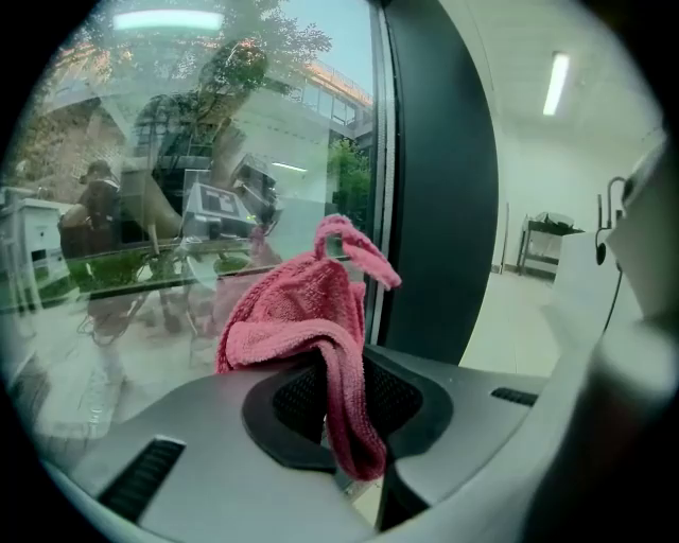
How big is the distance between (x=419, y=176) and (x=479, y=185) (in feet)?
0.180

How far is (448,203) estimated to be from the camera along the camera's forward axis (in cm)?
12.0

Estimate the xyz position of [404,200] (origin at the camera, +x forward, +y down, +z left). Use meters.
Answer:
(0.149, -0.068, -0.063)

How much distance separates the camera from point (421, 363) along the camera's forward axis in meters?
0.070

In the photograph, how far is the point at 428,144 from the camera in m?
0.119

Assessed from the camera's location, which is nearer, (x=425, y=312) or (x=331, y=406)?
(x=331, y=406)

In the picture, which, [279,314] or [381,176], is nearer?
[279,314]

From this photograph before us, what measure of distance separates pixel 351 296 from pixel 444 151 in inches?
5.95

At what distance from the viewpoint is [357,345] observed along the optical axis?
0.300 ft

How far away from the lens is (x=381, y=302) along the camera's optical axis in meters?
0.182

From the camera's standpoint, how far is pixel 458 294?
0.418 feet

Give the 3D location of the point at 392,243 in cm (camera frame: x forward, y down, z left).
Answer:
(16.5, -2.7, -5.3)

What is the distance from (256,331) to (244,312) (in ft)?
0.059

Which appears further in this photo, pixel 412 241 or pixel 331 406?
pixel 412 241

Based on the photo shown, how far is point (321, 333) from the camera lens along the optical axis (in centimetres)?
8.3

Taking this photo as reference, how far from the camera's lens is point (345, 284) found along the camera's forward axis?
97 millimetres

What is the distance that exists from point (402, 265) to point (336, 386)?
4.98 inches

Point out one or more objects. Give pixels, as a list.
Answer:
- window glass [180,191]
- pink cloth [308,318]
